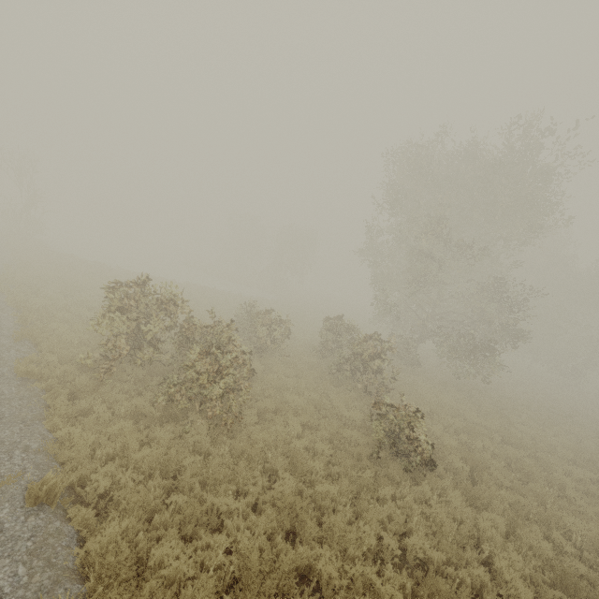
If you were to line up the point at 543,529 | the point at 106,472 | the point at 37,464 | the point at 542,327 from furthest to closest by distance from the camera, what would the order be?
the point at 542,327, the point at 543,529, the point at 106,472, the point at 37,464

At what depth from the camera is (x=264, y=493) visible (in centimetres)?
666

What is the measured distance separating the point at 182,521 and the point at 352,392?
9138 mm

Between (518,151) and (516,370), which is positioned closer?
(518,151)

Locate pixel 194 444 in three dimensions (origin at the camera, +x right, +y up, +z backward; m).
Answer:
(-2.70, -3.71, -7.68)

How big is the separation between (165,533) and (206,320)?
47.7 ft

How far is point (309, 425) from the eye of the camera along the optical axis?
9.91 meters

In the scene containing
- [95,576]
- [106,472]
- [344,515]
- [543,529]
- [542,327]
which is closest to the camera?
[95,576]

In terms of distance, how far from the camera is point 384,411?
29.9 feet

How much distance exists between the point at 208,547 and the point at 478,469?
861 centimetres

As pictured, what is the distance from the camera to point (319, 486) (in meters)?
7.00

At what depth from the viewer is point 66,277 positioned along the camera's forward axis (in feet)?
64.7

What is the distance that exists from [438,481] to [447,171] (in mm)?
19748

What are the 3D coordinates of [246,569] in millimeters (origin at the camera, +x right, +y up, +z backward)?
(-866, -4423, -4906)

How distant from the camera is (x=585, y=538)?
809 centimetres

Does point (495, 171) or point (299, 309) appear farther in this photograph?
point (299, 309)

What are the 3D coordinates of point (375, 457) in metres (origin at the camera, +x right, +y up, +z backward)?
(2.30, -4.76, -9.04)

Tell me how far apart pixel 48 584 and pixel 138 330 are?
6.91 m

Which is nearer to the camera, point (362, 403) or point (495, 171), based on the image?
point (362, 403)

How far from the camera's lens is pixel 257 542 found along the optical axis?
5359mm
